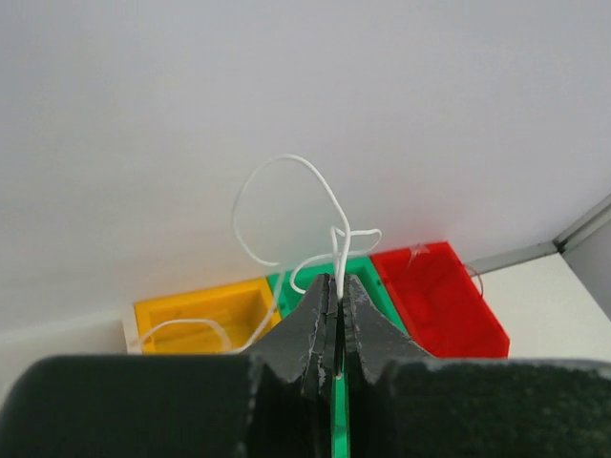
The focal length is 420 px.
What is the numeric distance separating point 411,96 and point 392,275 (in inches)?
10.48

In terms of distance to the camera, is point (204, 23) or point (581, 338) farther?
point (581, 338)

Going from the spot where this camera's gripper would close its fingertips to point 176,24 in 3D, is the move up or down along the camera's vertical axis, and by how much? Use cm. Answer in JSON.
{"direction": "up", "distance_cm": 11.1}

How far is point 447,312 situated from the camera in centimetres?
50.6

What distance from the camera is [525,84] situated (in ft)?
1.023

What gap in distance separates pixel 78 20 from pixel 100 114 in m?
0.048

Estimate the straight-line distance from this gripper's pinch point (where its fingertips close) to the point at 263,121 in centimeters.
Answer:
14.1

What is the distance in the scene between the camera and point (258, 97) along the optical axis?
24.0 centimetres

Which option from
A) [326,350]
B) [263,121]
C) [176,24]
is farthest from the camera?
[263,121]

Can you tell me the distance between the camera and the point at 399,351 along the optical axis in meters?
0.078

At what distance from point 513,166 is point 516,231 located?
0.205 metres

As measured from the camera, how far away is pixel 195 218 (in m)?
0.307

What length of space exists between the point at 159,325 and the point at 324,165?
0.208 m

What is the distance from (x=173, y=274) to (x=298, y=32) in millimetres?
224

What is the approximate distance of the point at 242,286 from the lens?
40.4cm

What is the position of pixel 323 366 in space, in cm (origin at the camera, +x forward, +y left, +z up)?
(7.3, -0.3, -2.4)

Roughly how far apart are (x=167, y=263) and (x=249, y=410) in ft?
1.069

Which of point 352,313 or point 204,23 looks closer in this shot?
point 352,313

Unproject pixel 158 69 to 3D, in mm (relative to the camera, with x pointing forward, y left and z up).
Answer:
(206, 70, 77)

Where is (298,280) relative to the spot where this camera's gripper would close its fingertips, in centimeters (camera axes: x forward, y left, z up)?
(27.8, 2.0, -3.3)

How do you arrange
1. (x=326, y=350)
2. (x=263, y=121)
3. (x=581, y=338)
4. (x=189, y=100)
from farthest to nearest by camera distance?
(x=581, y=338), (x=263, y=121), (x=189, y=100), (x=326, y=350)

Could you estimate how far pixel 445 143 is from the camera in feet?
1.117

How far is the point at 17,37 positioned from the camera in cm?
17.7

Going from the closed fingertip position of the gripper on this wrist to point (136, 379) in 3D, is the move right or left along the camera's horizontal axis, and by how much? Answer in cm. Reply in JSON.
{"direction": "left", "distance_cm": 2.7}

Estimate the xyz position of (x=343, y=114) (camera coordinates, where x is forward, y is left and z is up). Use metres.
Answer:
(0.273, -0.025, 0.076)

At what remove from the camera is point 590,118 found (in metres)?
0.392

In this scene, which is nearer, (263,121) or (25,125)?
(25,125)
